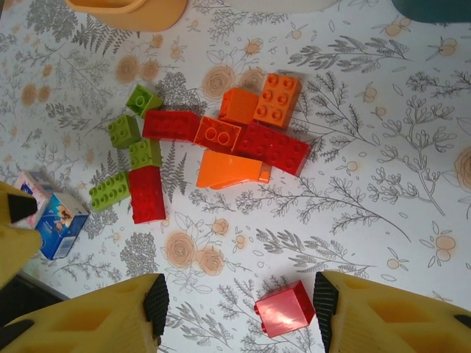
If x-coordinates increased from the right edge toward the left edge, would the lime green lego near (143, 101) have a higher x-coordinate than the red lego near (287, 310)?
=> yes
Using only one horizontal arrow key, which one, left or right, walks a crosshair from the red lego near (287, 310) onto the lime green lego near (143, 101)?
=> left
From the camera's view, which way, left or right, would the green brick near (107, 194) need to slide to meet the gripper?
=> right
